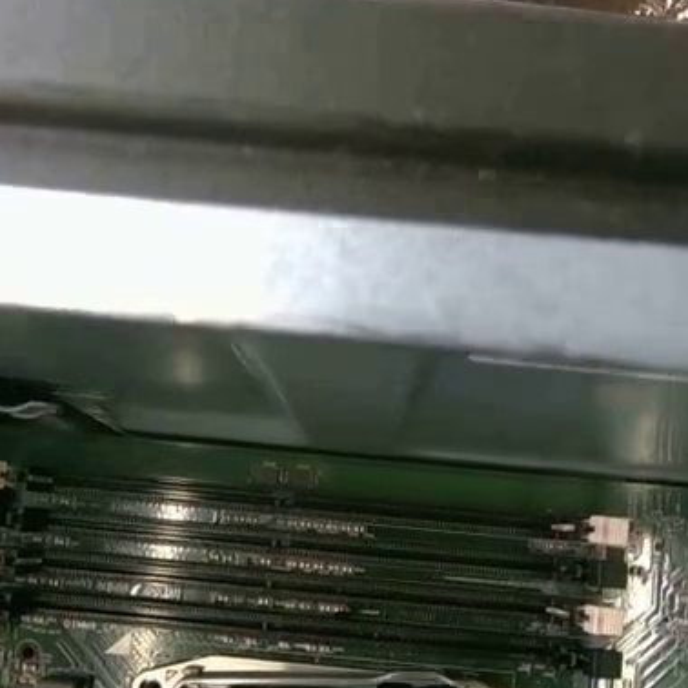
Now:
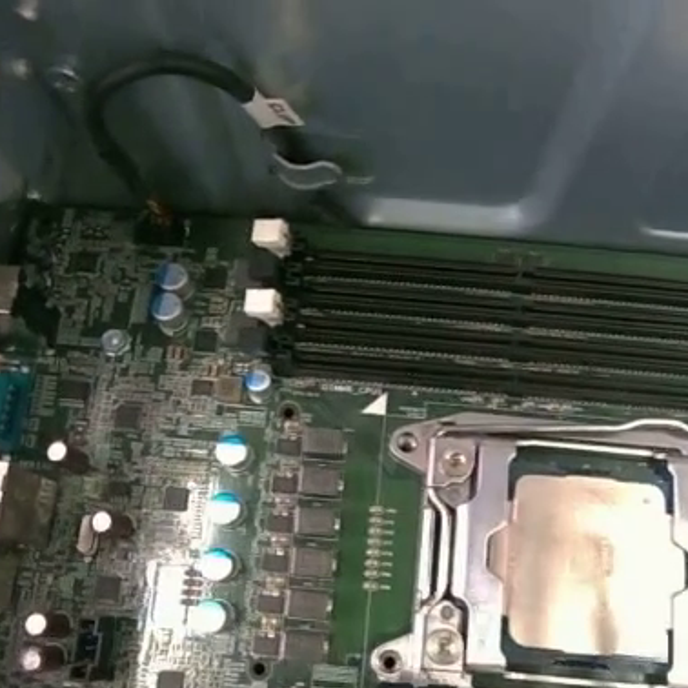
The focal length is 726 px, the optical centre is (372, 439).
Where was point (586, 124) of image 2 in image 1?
[292, 409]
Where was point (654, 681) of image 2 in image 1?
out of view
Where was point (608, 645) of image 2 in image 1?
out of view
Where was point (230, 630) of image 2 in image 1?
out of view
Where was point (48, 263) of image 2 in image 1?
out of view
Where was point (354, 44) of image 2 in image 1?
out of view
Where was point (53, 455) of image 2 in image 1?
out of view
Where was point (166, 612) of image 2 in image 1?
out of view
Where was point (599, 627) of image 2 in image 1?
out of view
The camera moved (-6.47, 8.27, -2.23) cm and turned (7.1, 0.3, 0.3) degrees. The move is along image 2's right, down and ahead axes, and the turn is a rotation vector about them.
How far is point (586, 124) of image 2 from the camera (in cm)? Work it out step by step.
Same point in image 1: (292, 409)
Lens distortion: small
Without the rotation = (292, 409) rotated by (-7.1, -0.3, -0.3) degrees = (288, 500)
Shift in y = 500 - 124 = 376 px
Pixels from centre = 500 - 439 = 61 px
Depth = (focal length · move down - pixels from centre · move ahead) / shift = (726 · 8.27 - 61 · (-2.23)) / 376 = (6004.02 - (-136.03)) / 376 = 6140.05 / 376 = 16.3 cm
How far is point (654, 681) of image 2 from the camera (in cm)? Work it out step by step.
Same point in image 1: out of view, so can't triangulate
Depth by eye ≈ 17.4 cm
